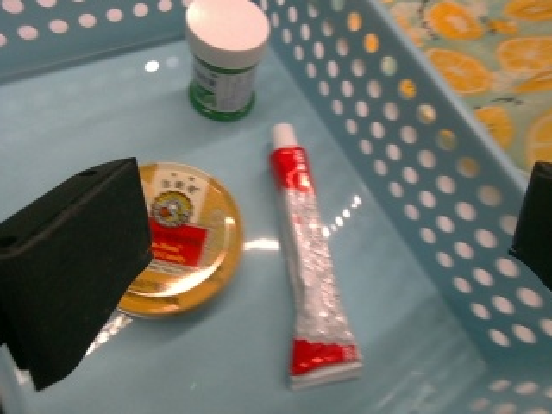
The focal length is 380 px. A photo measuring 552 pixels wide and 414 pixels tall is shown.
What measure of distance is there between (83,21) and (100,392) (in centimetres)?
19.1

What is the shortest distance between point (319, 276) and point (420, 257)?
0.066m

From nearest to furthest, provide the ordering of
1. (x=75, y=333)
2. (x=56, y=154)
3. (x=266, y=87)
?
(x=75, y=333)
(x=56, y=154)
(x=266, y=87)

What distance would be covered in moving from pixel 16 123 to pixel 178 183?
10.2 cm

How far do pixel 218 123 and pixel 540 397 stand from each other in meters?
0.203

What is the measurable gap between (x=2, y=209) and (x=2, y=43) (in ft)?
0.288

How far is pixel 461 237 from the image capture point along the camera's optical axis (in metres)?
0.171

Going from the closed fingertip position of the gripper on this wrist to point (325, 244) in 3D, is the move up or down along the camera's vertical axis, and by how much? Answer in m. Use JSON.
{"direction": "down", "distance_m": 0.023}

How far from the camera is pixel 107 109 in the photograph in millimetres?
218

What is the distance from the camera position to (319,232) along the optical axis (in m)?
0.184

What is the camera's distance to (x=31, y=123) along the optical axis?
0.210 metres

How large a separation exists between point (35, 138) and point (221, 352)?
148 millimetres

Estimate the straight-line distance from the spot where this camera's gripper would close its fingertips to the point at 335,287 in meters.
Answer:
0.081

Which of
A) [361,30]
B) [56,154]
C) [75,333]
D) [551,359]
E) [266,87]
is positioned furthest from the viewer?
[266,87]

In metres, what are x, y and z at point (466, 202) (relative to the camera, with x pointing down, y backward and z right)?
(-0.002, -0.162, 0.086)

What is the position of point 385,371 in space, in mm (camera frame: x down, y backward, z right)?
(81, -180, 54)

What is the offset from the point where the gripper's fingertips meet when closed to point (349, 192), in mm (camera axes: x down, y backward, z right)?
(-4, -111, 30)

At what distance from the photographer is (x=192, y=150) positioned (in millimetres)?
214

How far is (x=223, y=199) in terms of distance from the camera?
17.9cm

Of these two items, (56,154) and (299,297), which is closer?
(299,297)

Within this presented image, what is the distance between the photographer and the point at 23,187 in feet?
0.643

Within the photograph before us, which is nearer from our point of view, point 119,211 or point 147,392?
point 119,211

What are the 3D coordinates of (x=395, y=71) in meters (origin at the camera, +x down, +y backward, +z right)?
(-0.063, -0.170, 0.056)

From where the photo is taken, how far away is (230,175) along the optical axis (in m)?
0.211

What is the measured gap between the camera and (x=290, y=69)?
24.5 cm

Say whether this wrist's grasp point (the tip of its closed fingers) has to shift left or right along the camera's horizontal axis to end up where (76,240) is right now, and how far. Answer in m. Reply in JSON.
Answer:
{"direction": "left", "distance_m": 0.047}

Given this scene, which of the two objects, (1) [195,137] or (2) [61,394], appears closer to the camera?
(2) [61,394]
